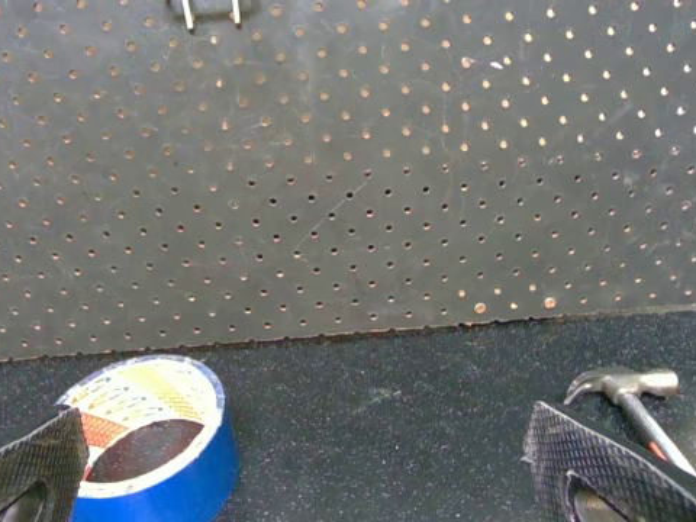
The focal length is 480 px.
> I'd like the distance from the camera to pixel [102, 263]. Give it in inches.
12.6 inches
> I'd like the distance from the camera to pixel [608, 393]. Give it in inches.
11.5 inches
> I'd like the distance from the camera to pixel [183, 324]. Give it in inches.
13.3 inches
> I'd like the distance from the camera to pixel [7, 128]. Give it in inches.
11.2 inches
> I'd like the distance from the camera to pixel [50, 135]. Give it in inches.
11.4 inches
